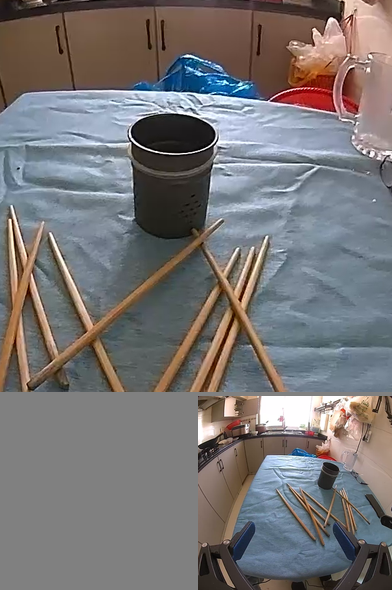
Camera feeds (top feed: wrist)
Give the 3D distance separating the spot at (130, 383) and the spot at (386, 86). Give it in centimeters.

approx. 51.0 centimeters

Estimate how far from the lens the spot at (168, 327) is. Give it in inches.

approx. 12.0 inches

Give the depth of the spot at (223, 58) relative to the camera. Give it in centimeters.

approx. 151.9 centimeters

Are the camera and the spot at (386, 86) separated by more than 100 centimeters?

nope

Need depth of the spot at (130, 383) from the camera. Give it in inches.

approx. 10.3 inches

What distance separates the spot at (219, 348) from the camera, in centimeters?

approx. 28.8 centimeters

